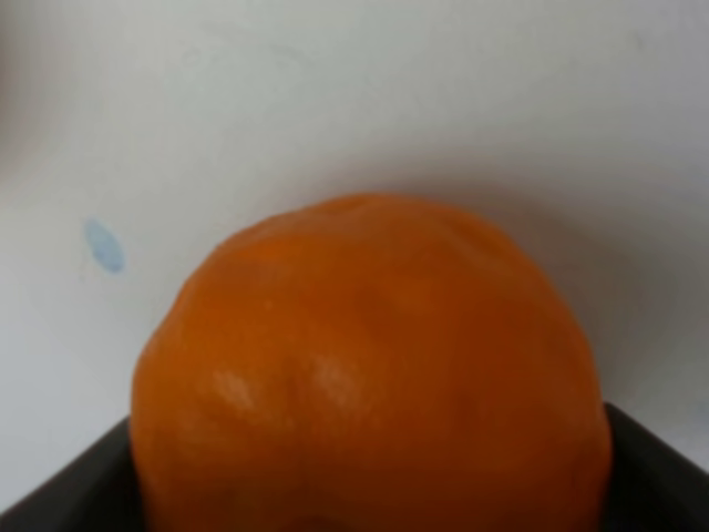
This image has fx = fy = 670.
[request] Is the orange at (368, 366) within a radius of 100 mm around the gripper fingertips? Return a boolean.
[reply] true
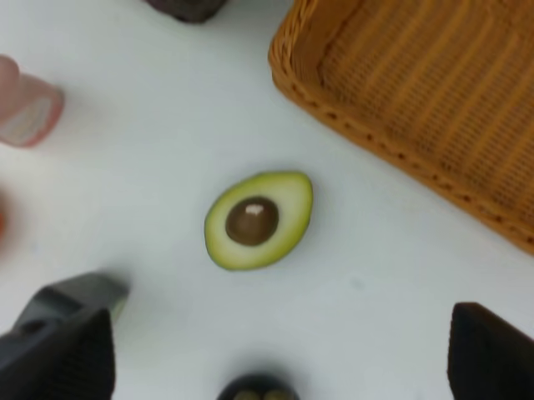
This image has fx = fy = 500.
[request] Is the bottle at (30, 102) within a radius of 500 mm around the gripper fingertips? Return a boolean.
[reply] true
